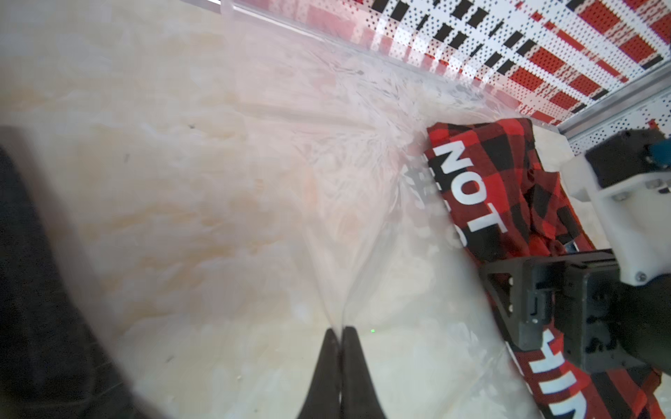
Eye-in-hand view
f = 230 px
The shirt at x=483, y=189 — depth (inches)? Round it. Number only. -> 10
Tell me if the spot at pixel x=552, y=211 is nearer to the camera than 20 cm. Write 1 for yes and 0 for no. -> 0
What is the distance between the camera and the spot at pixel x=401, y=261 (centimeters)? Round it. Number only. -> 22
